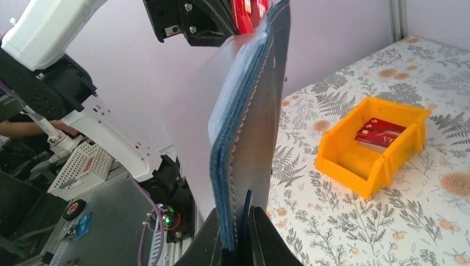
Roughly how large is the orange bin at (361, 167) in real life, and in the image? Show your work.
Real span ≈ 18.2 cm
Opposite edges: (338, 180), (407, 106)
Span in the image = √((407 − 338)² + (180 − 106)²) = 101 px
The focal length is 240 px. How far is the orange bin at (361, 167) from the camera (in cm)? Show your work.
Depth = focal length × real span / span in the image = 240 × 18.2 / 101 = 43.2 cm
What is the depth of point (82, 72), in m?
0.397
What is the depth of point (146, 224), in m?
0.616
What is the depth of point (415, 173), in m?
0.411
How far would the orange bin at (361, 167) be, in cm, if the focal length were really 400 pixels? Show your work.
Depth = focal length × real span / span in the image = 400 × 18.2 / 101 = 72.1 cm
